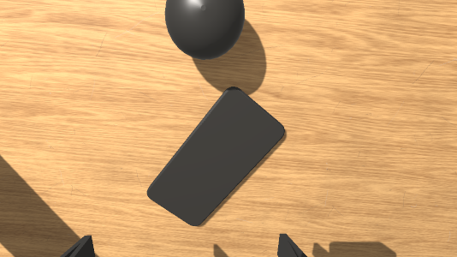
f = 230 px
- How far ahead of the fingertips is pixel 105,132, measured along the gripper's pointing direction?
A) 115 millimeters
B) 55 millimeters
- A
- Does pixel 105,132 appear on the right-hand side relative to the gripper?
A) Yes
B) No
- B
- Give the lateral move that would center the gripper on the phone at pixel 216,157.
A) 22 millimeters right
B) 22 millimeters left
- A
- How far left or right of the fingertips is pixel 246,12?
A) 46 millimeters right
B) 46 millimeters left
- A
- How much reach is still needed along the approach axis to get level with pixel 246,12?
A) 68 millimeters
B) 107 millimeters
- B
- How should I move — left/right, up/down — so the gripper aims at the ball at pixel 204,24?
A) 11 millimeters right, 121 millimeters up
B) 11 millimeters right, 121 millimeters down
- A
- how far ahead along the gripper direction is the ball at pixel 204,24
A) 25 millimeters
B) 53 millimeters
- B
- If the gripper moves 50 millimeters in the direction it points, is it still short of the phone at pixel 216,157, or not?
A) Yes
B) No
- A
